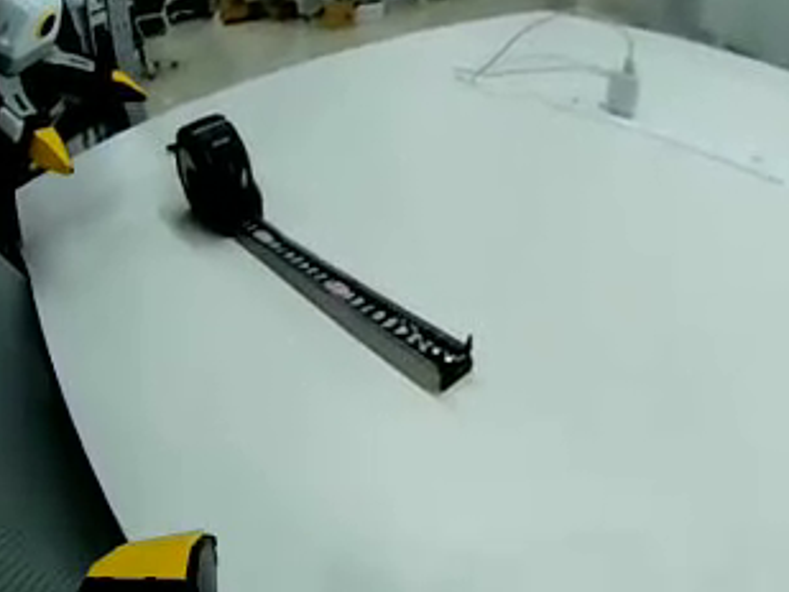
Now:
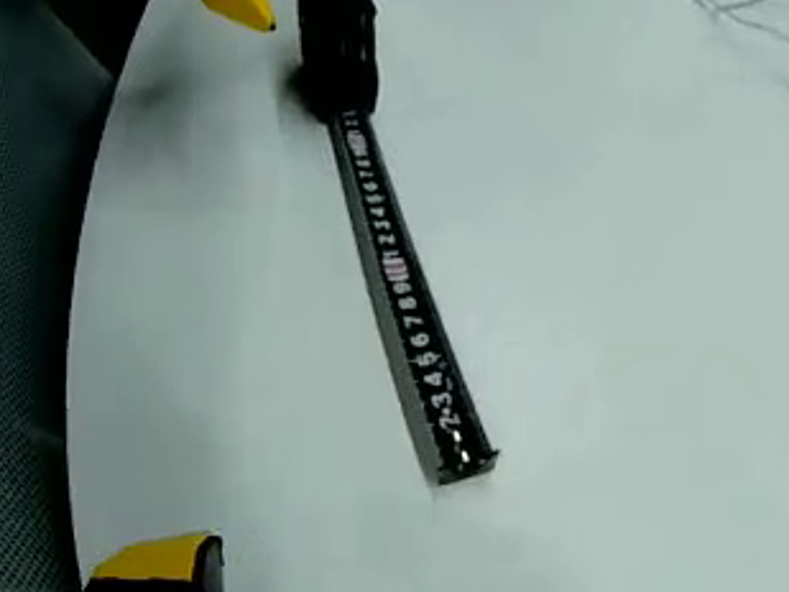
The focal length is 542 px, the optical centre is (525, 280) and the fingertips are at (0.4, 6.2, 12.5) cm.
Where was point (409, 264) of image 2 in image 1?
[347, 282]
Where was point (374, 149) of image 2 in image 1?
[278, 235]
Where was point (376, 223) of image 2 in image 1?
[308, 271]
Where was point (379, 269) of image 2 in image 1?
[327, 294]
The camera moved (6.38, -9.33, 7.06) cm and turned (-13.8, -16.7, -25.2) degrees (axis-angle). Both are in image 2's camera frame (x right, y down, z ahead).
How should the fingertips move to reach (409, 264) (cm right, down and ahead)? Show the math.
Same point in image 1: (347, 282)
Lens distortion: small
Without the rotation = (347, 282) rotated by (13.8, 16.7, 25.2) degrees = (547, 113)
Parallax in y = 113 - 264 = -151 px
Pixels from centre = 113 - 280 = -167 px
Depth = (focal length * move down - pixels from centre * move ahead) / parallax = (542 * (-9.33) - (-167) * 7.06) / (-151) = (-5056.86 - (-1179.02)) / (-151) = -3877.84 / (-151) = 25.7 cm
Right of the camera = (x - centre x) * depth / focal length = (409 - 525) * 25.7 / 542 = -5.5 cm
Down from the camera = (y - centre y) * depth / focal length = (264 - 280) * 25.7 / 542 = -0.8 cm
Offset = (right, down, depth) - fingertips = (-5.5, -0.8, 25.7) - (0.4, 6.2, 12.5) = (-5.9, -7.0, 13.2) cm
If I closed now, would that point be between the fingertips? no
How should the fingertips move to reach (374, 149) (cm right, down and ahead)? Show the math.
Same point in image 1: (278, 235)
Lens distortion: too large to triangulate
Depth by eye: about 29.7 cm
Right of the camera: about -8.7 cm
Down from the camera: about -7.6 cm
Offset = (right, down, depth) - fingertips = (-8.7, -7.6, 29.7) - (0.4, 6.2, 12.5) = (-9.1, -13.8, 17.2) cm
If I closed now, would that point be between the fingertips? no
